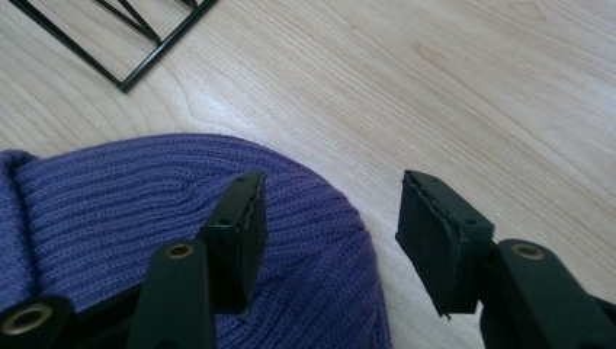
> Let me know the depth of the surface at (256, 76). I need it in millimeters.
Estimated at 175 mm.
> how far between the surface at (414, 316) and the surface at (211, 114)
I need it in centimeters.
About 14 cm.
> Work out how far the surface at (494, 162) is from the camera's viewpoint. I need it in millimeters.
157 mm or so.
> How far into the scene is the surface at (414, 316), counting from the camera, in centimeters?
Its depth is about 14 cm.
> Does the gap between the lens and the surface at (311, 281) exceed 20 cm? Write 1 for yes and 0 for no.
0
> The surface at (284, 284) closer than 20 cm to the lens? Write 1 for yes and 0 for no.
1
